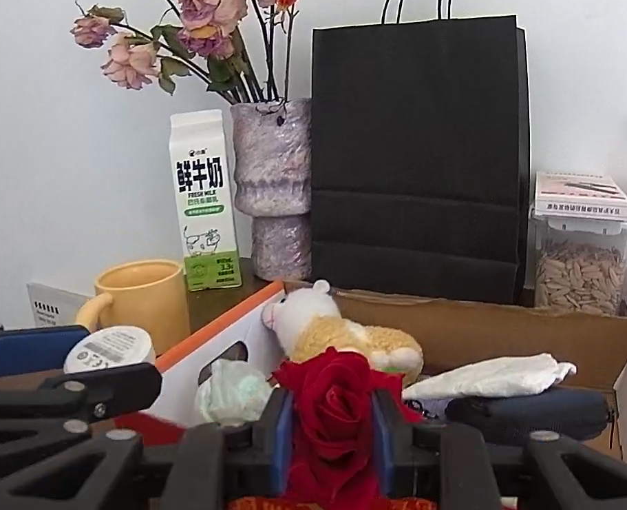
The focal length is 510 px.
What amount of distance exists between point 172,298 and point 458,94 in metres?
0.362

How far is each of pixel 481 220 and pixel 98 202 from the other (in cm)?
79.8

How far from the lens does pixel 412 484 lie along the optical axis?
89 mm

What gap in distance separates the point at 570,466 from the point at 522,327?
33.1 centimetres

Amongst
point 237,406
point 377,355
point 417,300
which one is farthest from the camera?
point 417,300

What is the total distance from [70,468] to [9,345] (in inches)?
4.86

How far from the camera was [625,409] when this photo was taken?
0.317 metres

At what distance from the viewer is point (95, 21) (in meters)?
0.634

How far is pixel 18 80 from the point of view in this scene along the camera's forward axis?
1077 millimetres

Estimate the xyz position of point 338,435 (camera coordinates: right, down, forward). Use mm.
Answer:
(6, 47, 128)

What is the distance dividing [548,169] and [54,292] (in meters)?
1.142

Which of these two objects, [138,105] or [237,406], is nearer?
[237,406]

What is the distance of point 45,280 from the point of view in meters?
1.206

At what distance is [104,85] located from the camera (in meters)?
0.919

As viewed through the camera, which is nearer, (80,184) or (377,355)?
(377,355)

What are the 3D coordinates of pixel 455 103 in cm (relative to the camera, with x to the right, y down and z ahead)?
(14.9, -16.1, 51.2)

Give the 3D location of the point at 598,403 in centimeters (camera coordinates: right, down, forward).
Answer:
(14.7, 7.5, 22.7)

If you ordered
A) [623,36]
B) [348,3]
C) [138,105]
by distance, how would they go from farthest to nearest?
1. [138,105]
2. [348,3]
3. [623,36]

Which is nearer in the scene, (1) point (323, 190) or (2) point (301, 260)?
(1) point (323, 190)

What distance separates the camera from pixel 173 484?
71 millimetres

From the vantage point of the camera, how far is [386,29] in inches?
21.18

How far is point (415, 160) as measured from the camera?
55.3 cm
